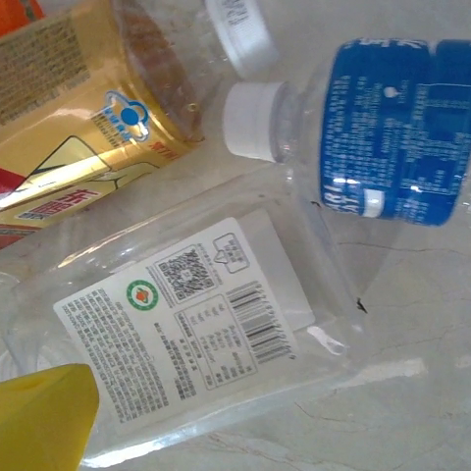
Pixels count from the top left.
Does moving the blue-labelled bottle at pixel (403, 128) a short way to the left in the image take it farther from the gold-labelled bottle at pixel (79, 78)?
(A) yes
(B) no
B

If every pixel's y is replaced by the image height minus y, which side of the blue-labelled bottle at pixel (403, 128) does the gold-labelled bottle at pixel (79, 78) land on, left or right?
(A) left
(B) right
A

